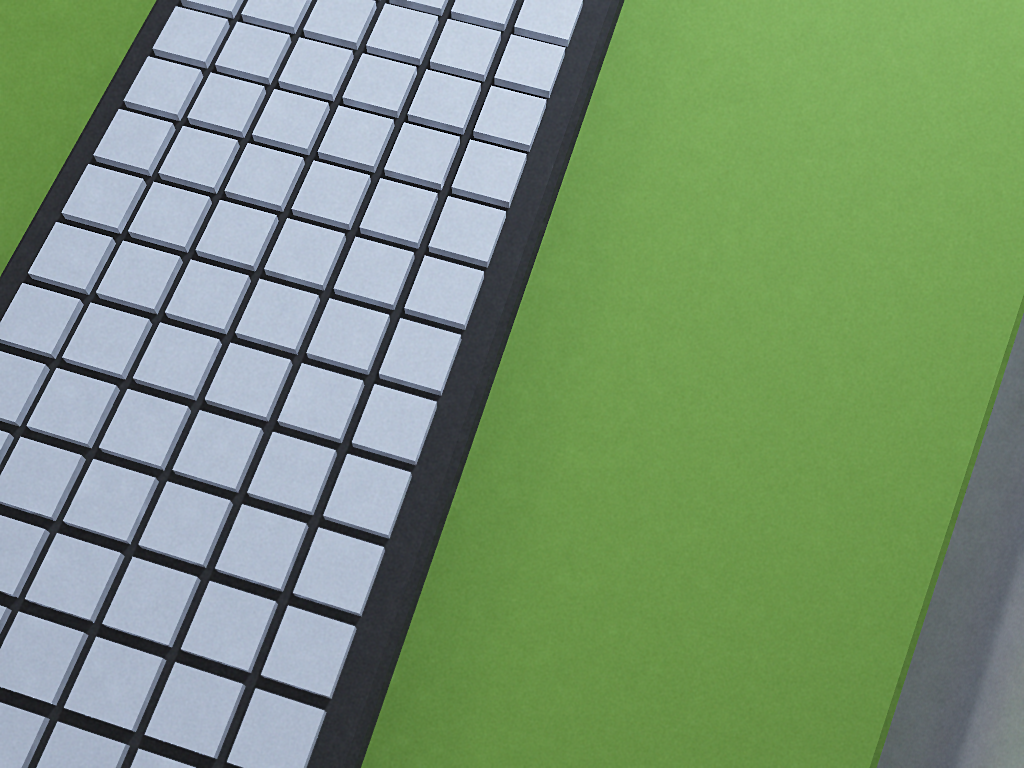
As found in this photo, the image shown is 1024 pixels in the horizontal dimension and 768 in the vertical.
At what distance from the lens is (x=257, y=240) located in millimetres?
290

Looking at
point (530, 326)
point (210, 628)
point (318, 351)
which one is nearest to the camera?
point (210, 628)

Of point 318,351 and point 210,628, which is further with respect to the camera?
point 318,351

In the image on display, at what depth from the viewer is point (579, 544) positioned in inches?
10.82

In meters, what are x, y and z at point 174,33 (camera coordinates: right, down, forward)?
(-0.096, -0.099, 0.317)

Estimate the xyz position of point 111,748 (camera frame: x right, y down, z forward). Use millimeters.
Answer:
(-85, 78, 238)

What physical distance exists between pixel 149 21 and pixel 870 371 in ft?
0.739

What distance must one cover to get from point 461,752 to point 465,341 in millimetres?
98

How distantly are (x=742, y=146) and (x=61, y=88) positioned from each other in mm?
201

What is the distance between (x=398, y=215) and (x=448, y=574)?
0.094m

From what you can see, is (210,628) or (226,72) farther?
(226,72)

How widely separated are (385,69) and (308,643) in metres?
0.160

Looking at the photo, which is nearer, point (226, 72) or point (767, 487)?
point (767, 487)

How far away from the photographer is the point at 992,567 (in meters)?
0.307

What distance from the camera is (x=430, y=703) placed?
0.259m

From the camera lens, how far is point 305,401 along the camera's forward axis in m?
0.271

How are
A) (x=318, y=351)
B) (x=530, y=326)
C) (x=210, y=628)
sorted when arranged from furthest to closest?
(x=530, y=326)
(x=318, y=351)
(x=210, y=628)

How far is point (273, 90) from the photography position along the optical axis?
0.309 m

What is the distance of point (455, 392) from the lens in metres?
0.276

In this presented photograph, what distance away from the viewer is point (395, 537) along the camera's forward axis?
26.1 cm

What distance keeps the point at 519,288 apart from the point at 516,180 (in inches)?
1.20

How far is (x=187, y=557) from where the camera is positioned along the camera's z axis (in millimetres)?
255

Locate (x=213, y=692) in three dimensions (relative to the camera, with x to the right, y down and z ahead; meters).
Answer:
(-0.065, 0.067, 0.243)
